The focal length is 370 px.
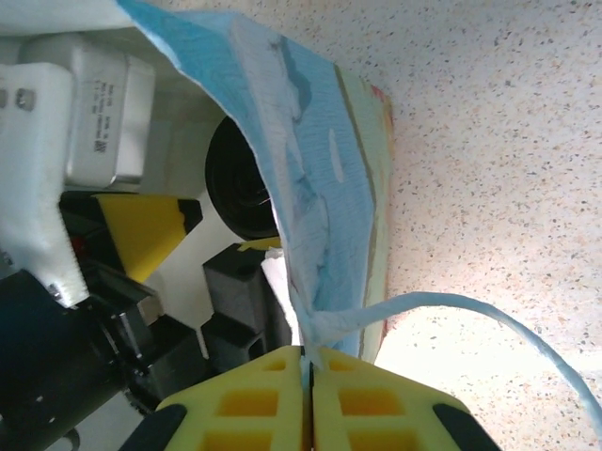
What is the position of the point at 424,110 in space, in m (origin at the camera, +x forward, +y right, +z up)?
(0.298, 0.099, 0.097)

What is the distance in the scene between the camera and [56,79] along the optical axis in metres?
0.10

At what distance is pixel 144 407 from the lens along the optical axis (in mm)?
128

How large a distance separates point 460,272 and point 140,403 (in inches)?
10.02

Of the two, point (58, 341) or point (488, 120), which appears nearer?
point (58, 341)

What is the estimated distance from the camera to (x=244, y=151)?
0.776ft

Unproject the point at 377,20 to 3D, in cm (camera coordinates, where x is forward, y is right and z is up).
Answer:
(30.7, 6.3, 17.6)

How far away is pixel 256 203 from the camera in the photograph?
9.34 inches

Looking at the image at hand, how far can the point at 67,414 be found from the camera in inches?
4.56

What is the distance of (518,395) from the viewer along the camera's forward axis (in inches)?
11.39

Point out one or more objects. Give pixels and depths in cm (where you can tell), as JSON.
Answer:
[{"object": "bag wall", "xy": [310, 178]}, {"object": "lid", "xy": [240, 183], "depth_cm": 23.8}, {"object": "strap handle", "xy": [468, 303]}]

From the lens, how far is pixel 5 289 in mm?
111

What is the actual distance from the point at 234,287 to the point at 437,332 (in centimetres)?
25.5

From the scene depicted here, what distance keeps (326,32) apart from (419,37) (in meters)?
0.08

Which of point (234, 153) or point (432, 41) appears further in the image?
point (432, 41)

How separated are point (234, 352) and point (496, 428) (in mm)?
290

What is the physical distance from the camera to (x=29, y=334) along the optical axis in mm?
106

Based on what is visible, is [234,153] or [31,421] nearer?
[31,421]
